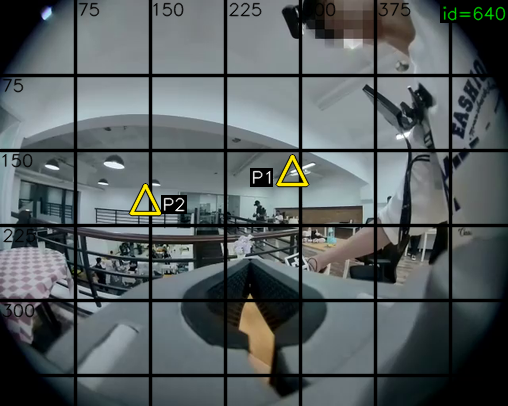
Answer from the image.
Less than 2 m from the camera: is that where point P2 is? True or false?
false

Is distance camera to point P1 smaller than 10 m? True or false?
true

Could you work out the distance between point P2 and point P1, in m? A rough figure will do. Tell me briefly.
Somewhere around 6.9 m.

